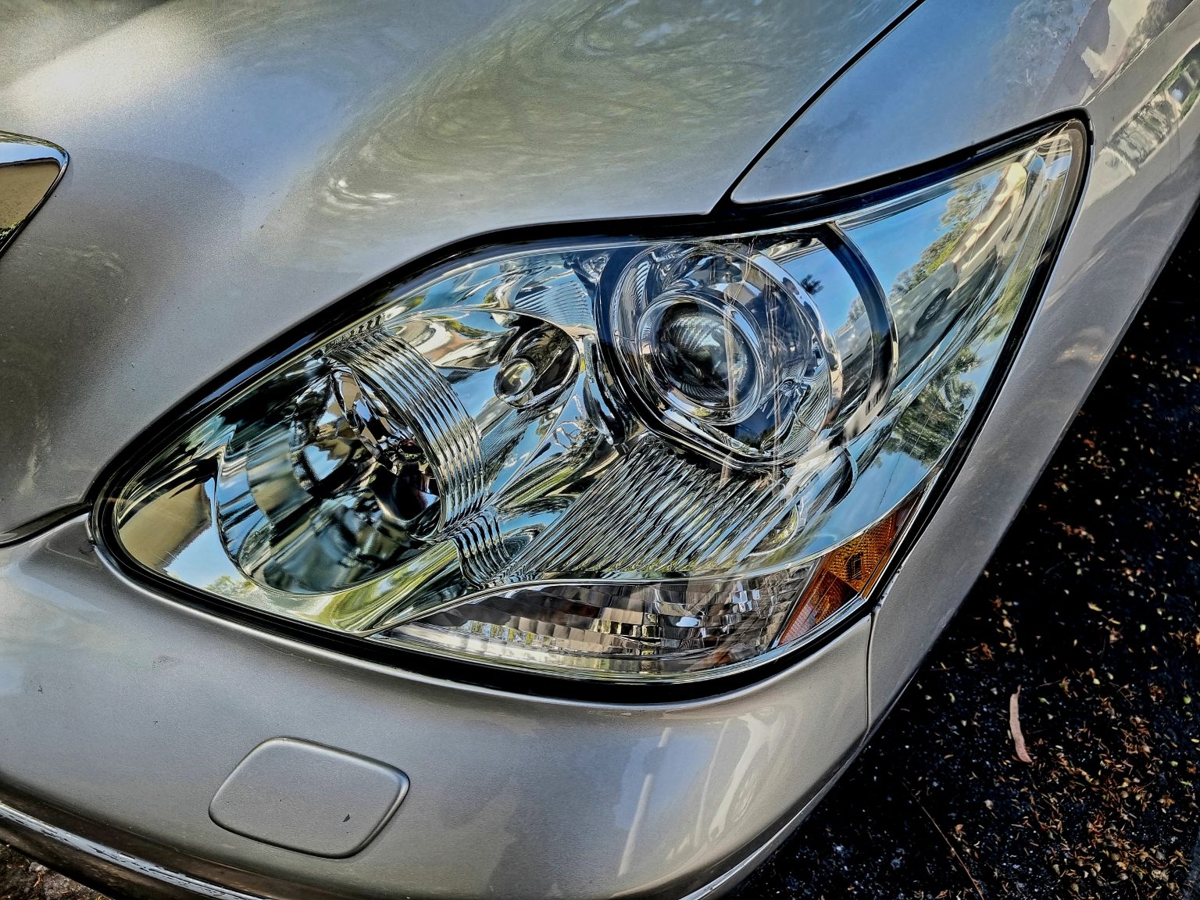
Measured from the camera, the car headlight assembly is 33 inches away.
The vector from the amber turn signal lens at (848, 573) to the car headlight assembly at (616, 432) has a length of 7 inches.
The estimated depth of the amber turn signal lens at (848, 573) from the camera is 34 inches.
